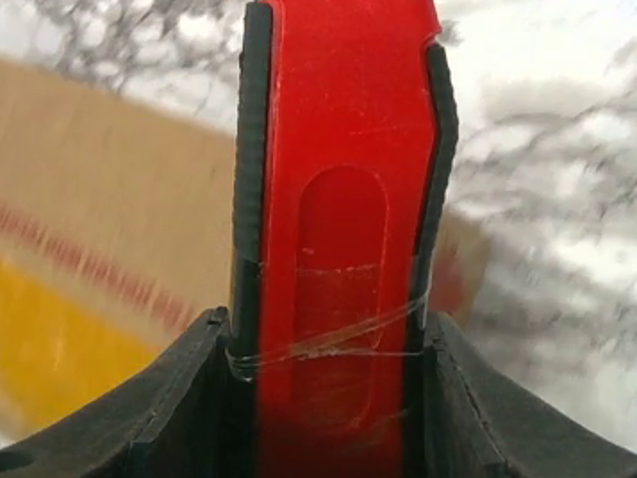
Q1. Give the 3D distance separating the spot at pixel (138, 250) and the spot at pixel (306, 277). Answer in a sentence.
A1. The spot at pixel (138, 250) and the spot at pixel (306, 277) sit about 12.9 cm from each other.

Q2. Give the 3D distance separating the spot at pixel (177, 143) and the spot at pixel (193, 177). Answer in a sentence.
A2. The spot at pixel (177, 143) and the spot at pixel (193, 177) sit about 1.4 cm from each other.

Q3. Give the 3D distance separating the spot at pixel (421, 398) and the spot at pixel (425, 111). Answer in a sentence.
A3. The spot at pixel (421, 398) and the spot at pixel (425, 111) sit about 4.6 cm from each other.

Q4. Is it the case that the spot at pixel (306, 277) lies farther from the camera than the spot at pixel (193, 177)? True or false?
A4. false

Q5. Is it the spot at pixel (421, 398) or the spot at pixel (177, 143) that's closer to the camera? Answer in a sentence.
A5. Comparing how far the spot at pixel (421, 398) and the spot at pixel (177, 143) are from the camera, the nearer is the spot at pixel (421, 398).

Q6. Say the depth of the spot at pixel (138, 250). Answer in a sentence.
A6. The camera is separated from the spot at pixel (138, 250) by 22.1 cm.

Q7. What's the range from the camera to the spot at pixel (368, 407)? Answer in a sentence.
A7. The spot at pixel (368, 407) appears at a camera distance of 10.9 cm.

